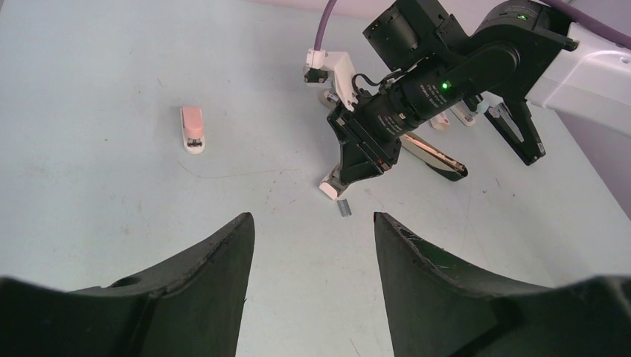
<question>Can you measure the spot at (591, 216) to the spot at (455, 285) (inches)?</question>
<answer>Approximately 30.6 inches.</answer>
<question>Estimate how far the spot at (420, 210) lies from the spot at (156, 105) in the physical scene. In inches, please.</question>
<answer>Approximately 16.8 inches.</answer>
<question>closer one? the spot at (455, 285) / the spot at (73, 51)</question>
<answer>The spot at (455, 285).</answer>
